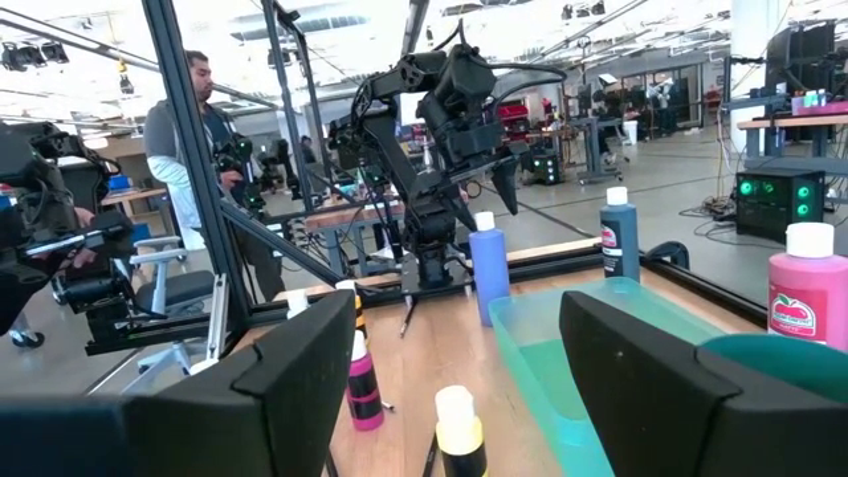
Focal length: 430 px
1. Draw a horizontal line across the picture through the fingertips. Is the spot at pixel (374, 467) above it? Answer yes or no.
no
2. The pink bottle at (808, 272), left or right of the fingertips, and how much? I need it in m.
0.286 m right
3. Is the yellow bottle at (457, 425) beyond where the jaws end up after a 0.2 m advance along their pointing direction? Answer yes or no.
no
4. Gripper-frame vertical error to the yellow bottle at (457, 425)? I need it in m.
0.175 m down
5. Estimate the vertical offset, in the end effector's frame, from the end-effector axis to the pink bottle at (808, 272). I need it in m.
0.086 m down
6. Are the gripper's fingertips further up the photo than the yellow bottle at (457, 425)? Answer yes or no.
yes
